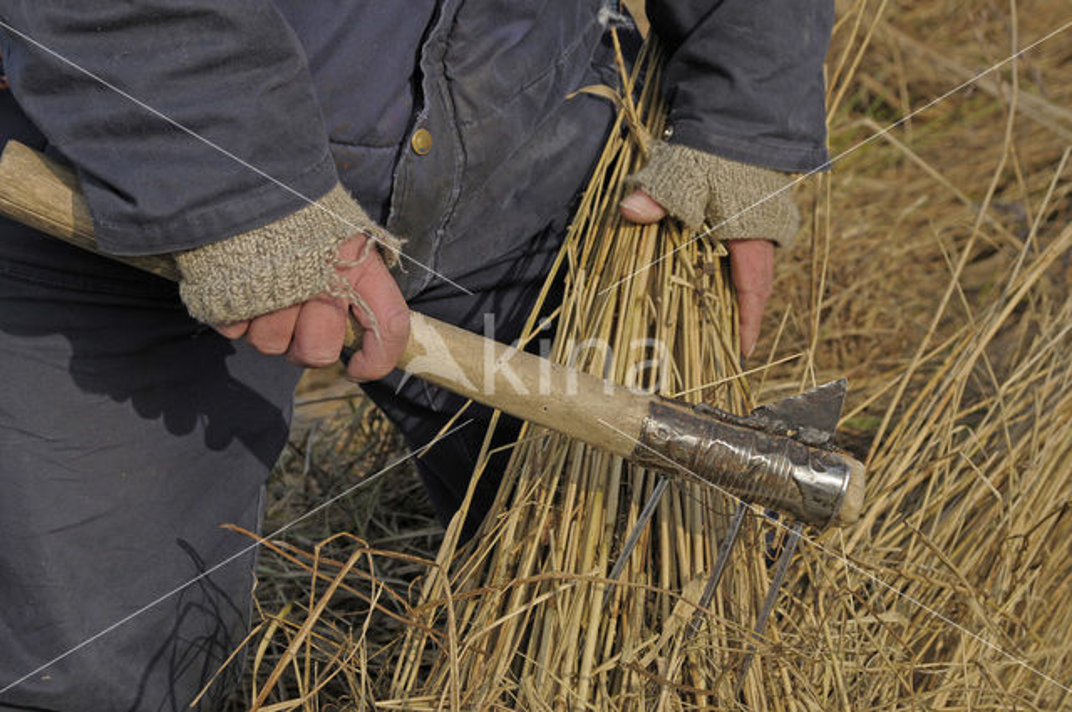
[request] Tell me the distance between the beige knitted cuff at pixel (x=277, y=262) and the metal ferrule at pixel (x=744, y=461). Tell me briefly.
[reply] Around 27.7 cm.
[request] If you measured from the camera, would the spot at pixel (x=508, y=283) or the beige knitted cuff at pixel (x=277, y=262) be closer? Tell me briefly.
[reply] I'd say the beige knitted cuff at pixel (x=277, y=262).
[request] How far is the metal blade at pixel (x=769, y=602) away from the spot at pixel (x=144, y=412)? Tell me briefly.
[reply] Straight line: 40.0 cm.
[request] Which is more close to camera, the spot at pixel (x=605, y=402) or the spot at pixel (x=654, y=154)? Tell me briefly.
[reply] Should be the spot at pixel (x=605, y=402).
